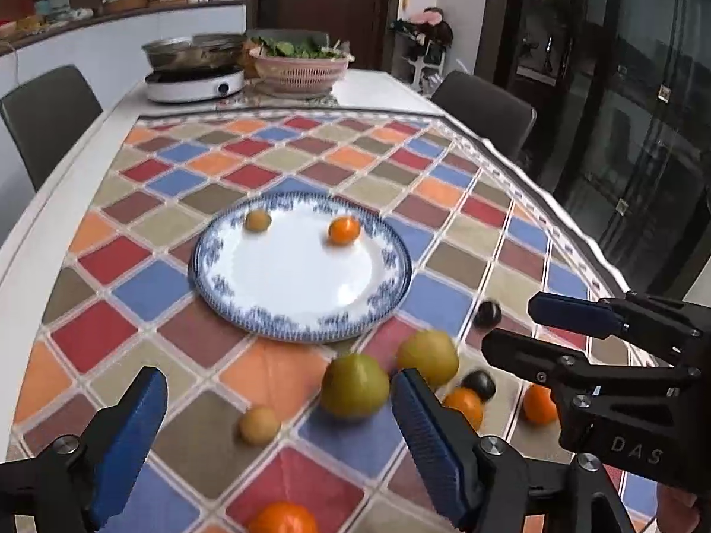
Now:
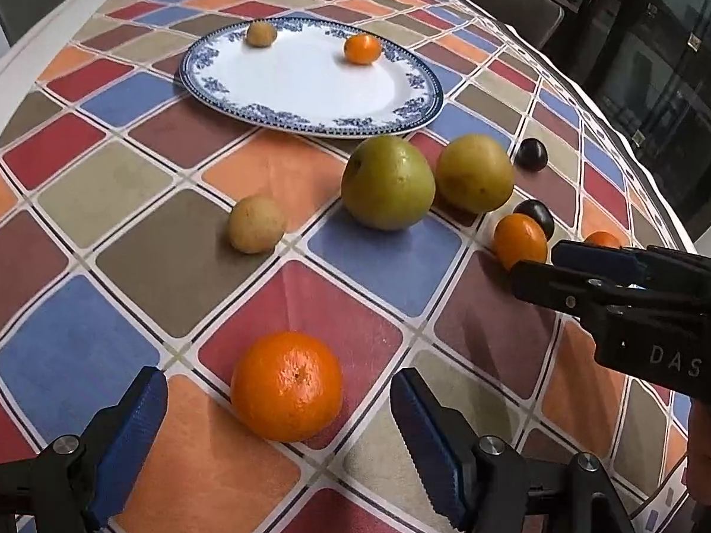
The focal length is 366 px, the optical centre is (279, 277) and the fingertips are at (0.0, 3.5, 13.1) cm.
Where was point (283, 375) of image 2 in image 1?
[281, 523]
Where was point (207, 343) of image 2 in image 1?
[231, 503]
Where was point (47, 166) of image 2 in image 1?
[93, 352]
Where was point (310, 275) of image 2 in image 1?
[299, 455]
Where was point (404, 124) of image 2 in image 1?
[375, 315]
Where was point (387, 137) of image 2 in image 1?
[356, 343]
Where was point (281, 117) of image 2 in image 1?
[276, 324]
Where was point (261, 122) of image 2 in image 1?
[261, 332]
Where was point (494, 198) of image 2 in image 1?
[439, 382]
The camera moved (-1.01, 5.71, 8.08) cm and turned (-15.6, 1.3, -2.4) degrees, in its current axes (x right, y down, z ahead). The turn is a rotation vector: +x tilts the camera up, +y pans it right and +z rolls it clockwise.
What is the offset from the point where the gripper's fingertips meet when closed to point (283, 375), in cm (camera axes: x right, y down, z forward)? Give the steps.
Match in image 1: (281, 523)
Lens distortion: too large to triangulate
Depth ≈ 11.4 cm
Right of the camera = (x - centre x) × depth / focal length = (283 - 279) × 11.4 / 366 = 0.1 cm
Down from the camera = (y - centre y) × depth / focal length = (375 - 277) × 11.4 / 366 = 3.1 cm
Offset = (right, down, depth) - fingertips = (0.1, 3.1, 11.4) - (0.0, 3.5, 13.1) = (0.1, -0.4, -1.7) cm
Between the fingers? yes
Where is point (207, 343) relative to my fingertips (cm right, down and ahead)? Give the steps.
Match in image 1: (231, 503)
Lens distortion: too large to triangulate
Depth ≈ 15.2 cm
Right of the camera = (x - centre x) × depth / focal length = (207 - 279) × 15.2 / 366 = -3.0 cm
Down from the camera = (y - centre y) × depth / focal length = (343 - 277) × 15.2 / 366 = 2.7 cm
Offset = (right, down, depth) - fingertips = (-3.0, 2.7, 15.2) - (0.0, 3.5, 13.1) = (-3.0, -0.8, 2.1) cm
Between the fingers? no
